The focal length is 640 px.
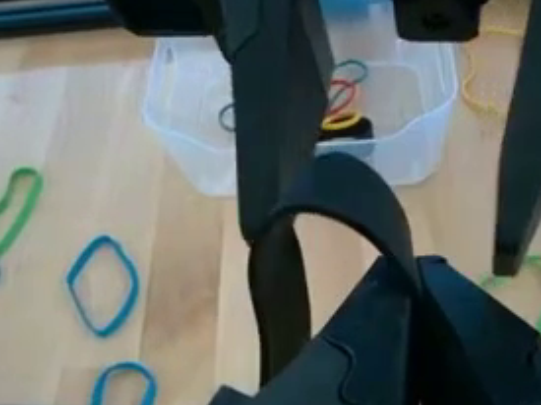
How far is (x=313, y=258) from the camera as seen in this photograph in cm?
41.6

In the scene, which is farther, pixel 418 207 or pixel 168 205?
pixel 168 205

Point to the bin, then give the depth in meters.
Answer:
(406, 146), 0.398 meters

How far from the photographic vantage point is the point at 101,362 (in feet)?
1.32

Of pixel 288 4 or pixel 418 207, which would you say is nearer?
pixel 288 4

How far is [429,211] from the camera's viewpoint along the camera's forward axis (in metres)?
0.42

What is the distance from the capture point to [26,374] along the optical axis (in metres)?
0.41

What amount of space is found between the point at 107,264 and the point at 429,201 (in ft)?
0.72

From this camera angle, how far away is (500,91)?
1.540ft

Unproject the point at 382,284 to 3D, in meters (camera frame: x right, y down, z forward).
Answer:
(0.016, 0.012, 0.092)

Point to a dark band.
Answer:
(313,232)

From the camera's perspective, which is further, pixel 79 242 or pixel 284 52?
pixel 79 242

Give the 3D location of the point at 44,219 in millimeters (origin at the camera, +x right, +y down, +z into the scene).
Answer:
(-158, 11, 470)

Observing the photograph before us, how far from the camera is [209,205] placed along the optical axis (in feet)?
1.49

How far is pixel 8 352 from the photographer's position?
41.5 centimetres

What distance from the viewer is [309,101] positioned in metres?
0.14

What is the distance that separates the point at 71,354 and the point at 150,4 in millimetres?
282

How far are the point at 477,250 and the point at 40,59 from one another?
402mm

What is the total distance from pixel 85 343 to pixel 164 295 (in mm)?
54
